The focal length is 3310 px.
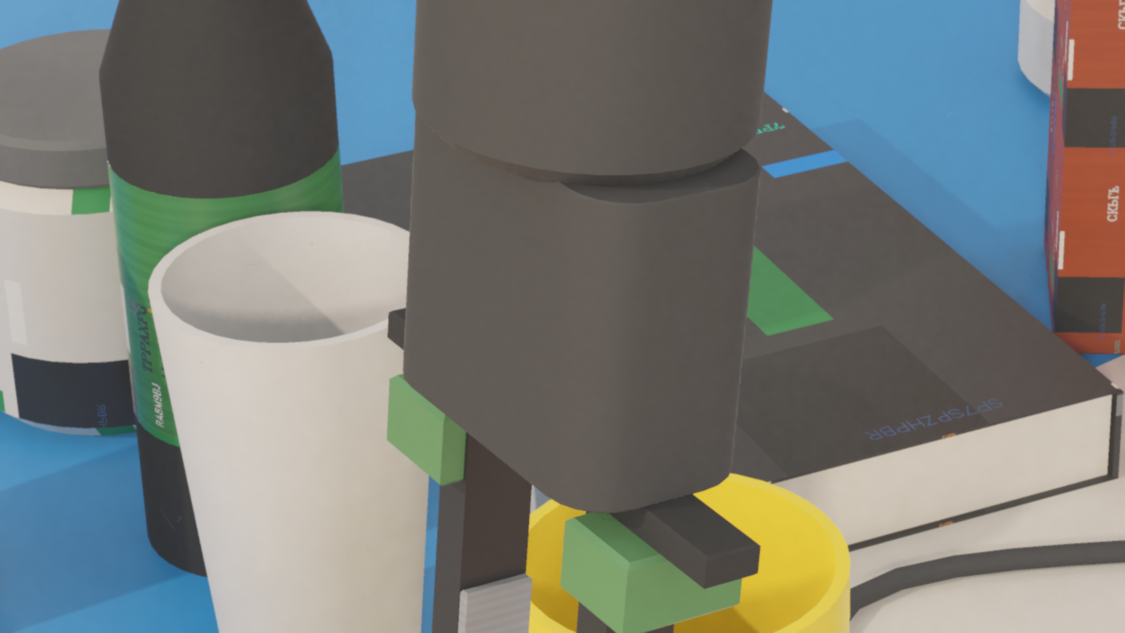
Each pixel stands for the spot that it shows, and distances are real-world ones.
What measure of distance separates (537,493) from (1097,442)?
156 mm

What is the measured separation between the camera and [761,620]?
76.3 centimetres

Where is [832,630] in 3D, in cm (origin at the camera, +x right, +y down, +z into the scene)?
(5.8, 6.7, 70.8)

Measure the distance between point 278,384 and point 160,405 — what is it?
0.106m

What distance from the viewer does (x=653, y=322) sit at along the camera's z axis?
520mm

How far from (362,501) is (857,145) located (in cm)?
36.1

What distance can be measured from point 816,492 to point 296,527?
15.6 centimetres

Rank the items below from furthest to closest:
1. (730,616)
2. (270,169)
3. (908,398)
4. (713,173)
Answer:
(908,398) > (270,169) > (730,616) > (713,173)

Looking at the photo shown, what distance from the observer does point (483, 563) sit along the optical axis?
590mm

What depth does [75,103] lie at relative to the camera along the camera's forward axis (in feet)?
3.060

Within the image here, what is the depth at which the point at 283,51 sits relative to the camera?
2.714 ft

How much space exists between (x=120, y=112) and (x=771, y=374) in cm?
20.1

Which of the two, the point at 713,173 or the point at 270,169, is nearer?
the point at 713,173

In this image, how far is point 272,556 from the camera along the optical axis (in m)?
0.802

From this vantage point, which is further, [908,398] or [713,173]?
[908,398]

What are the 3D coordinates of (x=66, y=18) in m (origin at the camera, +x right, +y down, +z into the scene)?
(-0.183, -0.110, 1.222)

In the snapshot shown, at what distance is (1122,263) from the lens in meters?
0.966

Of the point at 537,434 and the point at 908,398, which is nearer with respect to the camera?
the point at 537,434

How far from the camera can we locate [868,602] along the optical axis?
86.6cm

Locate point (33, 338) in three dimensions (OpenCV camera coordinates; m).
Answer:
(-0.150, 0.006, 0.939)

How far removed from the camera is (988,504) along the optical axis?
908 millimetres

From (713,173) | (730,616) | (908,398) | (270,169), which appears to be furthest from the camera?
(908,398)

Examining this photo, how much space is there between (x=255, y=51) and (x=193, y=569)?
153mm
